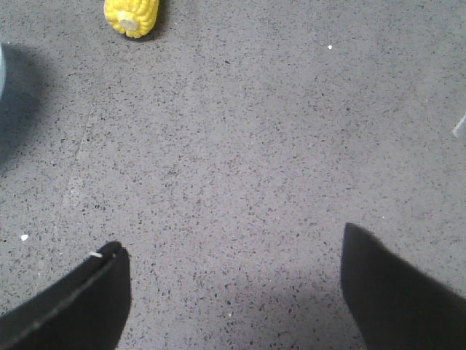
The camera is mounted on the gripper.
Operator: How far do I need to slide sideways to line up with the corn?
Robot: I need to move sideways to line up with the corn, and the move is 101mm to the left.
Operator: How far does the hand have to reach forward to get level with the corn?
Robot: Along the tool axis, the corn sits beyond the tool tip by 280mm.
